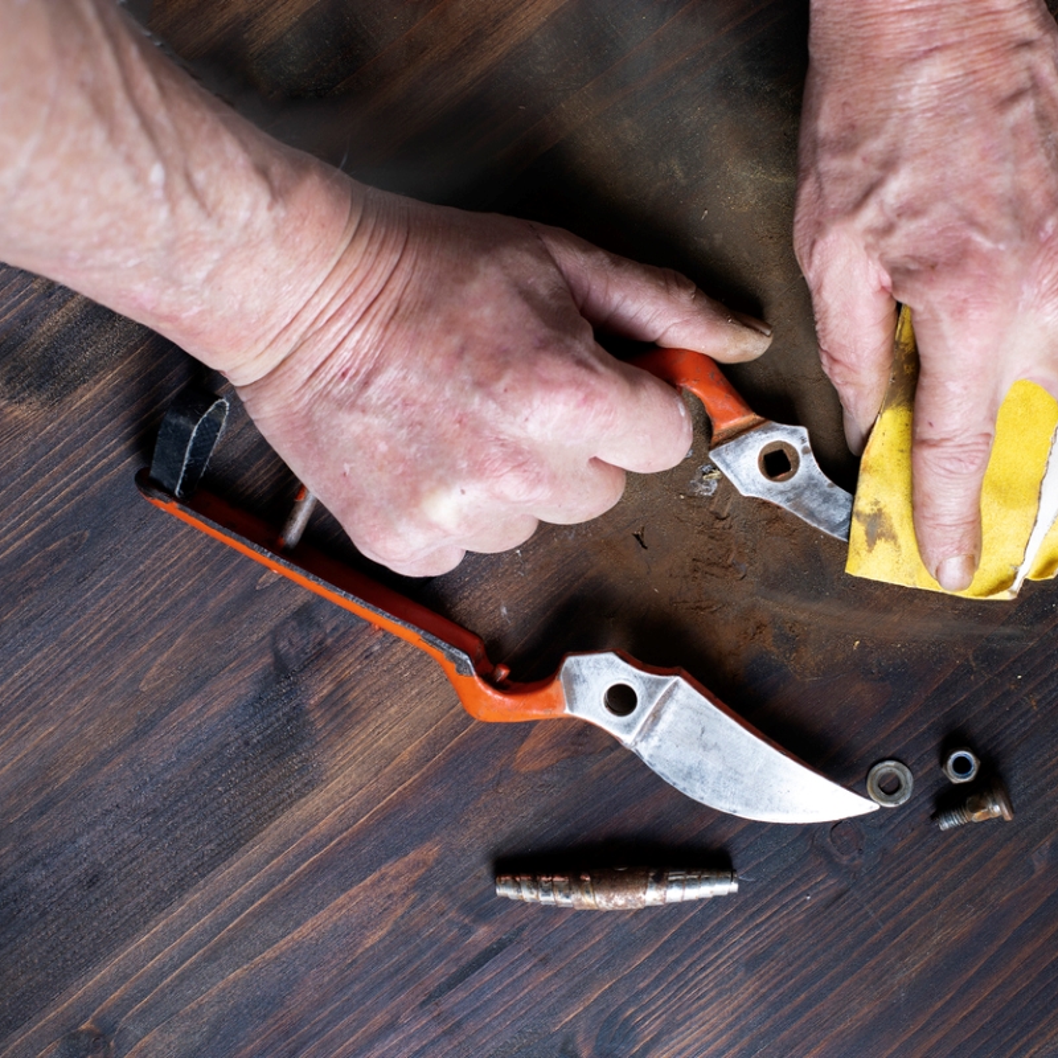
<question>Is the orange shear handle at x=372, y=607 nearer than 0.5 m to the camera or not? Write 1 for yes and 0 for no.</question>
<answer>1</answer>
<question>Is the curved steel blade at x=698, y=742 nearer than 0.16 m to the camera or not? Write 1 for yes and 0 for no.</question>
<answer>0</answer>
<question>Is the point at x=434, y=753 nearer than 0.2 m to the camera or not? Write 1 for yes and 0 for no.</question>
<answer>0</answer>
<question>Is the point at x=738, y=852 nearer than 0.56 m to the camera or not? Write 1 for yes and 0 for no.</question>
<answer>1</answer>
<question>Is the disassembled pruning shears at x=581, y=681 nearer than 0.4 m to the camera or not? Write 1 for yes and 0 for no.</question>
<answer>1</answer>
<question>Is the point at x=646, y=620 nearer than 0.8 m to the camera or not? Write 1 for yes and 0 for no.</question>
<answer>1</answer>
